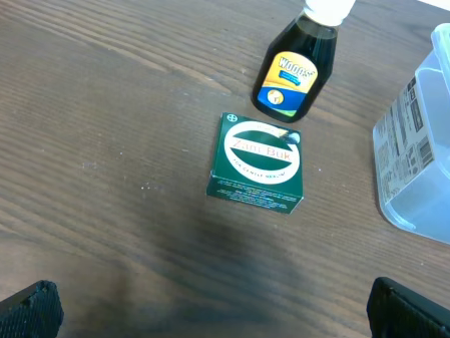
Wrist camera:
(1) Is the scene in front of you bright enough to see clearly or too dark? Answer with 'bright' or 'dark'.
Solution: Bright
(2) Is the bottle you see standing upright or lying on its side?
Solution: The bottle is standing upright.
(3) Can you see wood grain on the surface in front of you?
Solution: Yes, the brown surface has visible wood grain.
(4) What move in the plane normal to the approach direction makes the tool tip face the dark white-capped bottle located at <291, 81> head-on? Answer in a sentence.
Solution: Slide 68 mm right and 29 mm up.
